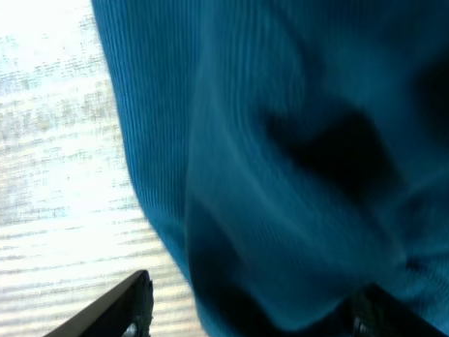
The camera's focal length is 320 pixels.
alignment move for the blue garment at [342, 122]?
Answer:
right: 2.6 cm, then up: 4.7 cm
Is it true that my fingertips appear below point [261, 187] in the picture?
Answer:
yes
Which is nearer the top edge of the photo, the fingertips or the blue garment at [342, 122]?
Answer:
the blue garment at [342, 122]
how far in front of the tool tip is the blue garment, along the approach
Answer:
1.3 cm
